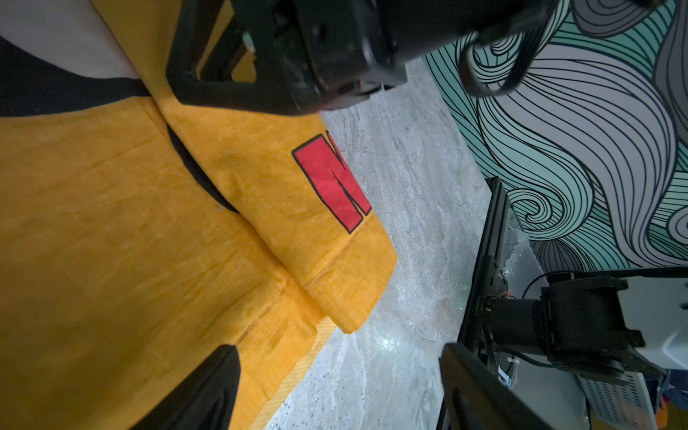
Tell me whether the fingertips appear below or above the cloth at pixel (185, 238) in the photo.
below
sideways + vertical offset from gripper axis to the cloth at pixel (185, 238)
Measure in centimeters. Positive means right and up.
(-9.0, +1.4)
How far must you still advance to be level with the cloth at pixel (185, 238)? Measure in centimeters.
5.7
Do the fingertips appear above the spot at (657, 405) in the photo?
yes
